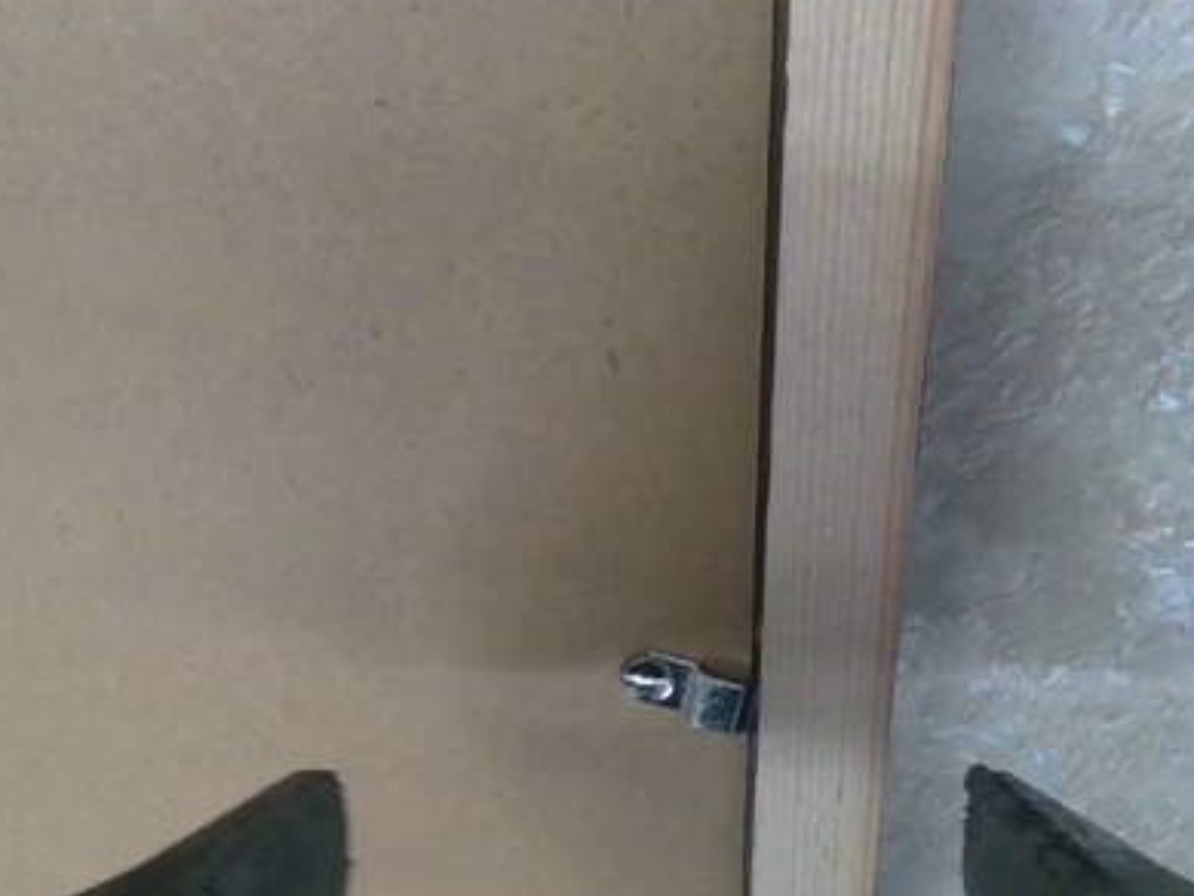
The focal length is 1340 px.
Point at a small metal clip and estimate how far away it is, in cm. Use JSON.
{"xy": [667, 682], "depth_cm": 17.1}
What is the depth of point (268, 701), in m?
0.185
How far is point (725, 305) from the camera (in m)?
0.151
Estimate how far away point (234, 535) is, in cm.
17.4
